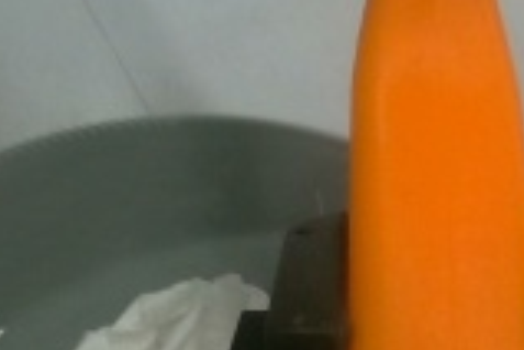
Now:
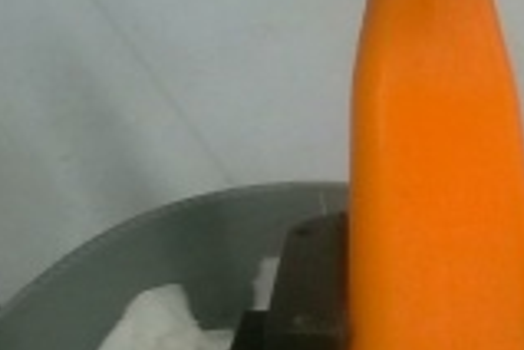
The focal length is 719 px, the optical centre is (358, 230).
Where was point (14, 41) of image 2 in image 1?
out of view
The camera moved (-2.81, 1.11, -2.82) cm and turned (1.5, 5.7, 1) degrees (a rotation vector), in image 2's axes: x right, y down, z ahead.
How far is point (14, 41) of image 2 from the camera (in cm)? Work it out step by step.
In image 1: out of view, so can't triangulate
Depth ≈ 27.4 cm
